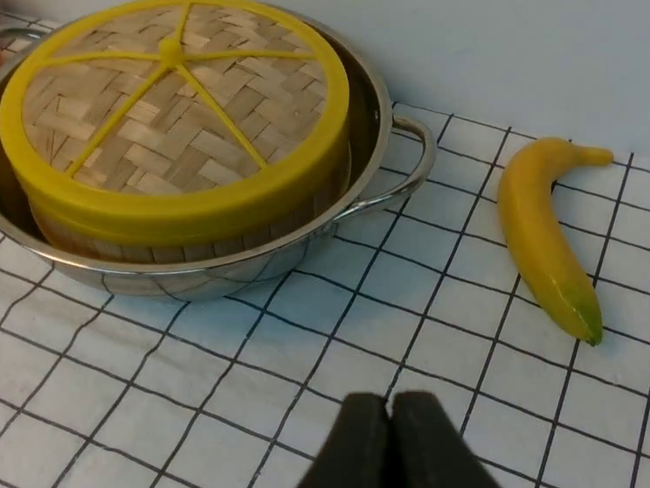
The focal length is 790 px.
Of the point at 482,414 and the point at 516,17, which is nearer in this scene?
the point at 482,414

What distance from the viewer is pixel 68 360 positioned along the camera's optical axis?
495 millimetres

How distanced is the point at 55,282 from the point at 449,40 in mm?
327

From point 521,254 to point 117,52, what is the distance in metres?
0.29

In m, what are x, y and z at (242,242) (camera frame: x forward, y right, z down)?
(0.473, -0.049, -0.001)

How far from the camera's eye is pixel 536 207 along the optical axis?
0.52 meters

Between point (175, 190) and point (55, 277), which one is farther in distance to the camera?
point (55, 277)

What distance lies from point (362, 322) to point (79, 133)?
0.21 metres

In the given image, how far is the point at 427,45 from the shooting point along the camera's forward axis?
1.955 ft

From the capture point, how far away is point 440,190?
575 millimetres

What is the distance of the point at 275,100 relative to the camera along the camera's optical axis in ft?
1.62

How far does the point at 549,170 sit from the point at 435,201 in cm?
8.3

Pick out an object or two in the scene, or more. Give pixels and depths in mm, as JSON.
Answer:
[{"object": "banana", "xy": [539, 240], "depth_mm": 498}, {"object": "steamer", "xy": [182, 248], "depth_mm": 466}]

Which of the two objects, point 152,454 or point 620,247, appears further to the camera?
point 620,247

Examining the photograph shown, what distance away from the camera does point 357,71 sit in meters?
0.56

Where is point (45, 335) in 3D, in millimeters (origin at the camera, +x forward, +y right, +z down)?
(510, -175, 58)

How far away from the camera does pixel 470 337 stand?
0.49 m

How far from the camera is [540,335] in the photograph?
0.49m
